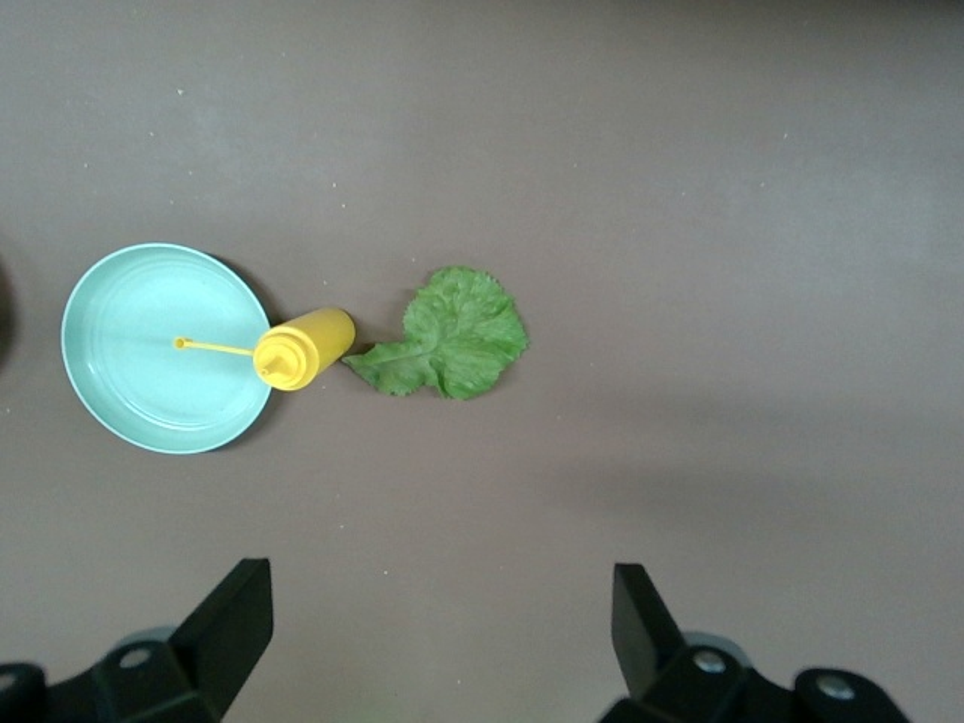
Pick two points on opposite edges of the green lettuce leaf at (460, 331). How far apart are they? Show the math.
True size ≈ 14.2 cm
Edge pixels: (394, 394), (504, 291)
Size in pixels = √((504 − 394)² + (394 − 291)²) = 151 px
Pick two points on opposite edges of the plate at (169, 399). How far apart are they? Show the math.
True size ≈ 19.8 cm
Edge pixels: (165, 244), (165, 452)
Size in pixels = 452 − 244 = 208 px
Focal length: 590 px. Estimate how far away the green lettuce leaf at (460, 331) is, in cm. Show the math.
Depth = focal length × true size / size in pixels = 590 × 14.2 / 151 = 55.5 cm
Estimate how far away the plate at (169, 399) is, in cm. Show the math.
Depth = focal length × true size / size in pixels = 590 × 19.8 / 208 = 56.2 cm
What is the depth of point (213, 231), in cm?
53.9
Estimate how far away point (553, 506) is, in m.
0.587
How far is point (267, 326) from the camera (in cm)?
52.8
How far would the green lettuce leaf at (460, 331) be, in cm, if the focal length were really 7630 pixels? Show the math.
Depth = focal length × true size / size in pixels = 7630 × 14.2 / 151 = 717.5 cm
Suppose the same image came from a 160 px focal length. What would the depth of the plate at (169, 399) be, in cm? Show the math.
Depth = focal length × true size / size in pixels = 160 × 19.8 / 208 = 15.2 cm
